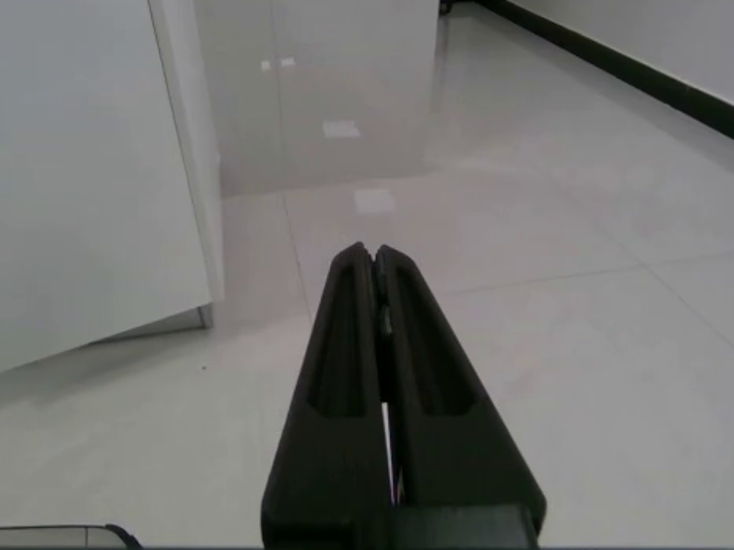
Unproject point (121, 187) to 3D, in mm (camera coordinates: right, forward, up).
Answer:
(-352, 712, 126)

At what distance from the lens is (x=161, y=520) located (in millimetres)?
717

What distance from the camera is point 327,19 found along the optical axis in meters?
1.16

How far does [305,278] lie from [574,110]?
114.1 centimetres

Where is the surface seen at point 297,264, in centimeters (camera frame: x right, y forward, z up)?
(-15.3, 111.6, 2.3)

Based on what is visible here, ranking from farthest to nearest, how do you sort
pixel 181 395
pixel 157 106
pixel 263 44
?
pixel 263 44, pixel 181 395, pixel 157 106

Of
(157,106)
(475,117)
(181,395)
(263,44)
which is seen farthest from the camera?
(475,117)

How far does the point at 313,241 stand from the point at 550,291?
0.53 m

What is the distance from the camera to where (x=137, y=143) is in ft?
2.23

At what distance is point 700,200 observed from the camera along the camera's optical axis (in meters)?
1.31

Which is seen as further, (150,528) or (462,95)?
(462,95)

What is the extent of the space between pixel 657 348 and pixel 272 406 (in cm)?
70.0

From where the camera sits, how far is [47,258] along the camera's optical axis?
0.76 metres

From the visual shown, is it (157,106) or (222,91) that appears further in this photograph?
(222,91)

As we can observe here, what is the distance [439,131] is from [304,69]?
52.0cm

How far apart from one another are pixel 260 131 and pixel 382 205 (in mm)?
366

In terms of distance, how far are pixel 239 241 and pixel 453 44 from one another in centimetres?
152.6

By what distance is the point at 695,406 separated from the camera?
0.87 meters

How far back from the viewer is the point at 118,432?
0.81 m

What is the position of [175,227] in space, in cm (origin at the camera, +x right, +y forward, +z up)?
(-29.6, 77.1, 7.4)

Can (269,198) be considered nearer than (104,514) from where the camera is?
No

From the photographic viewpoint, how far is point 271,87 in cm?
122.4

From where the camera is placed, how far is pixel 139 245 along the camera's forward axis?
77.9 centimetres
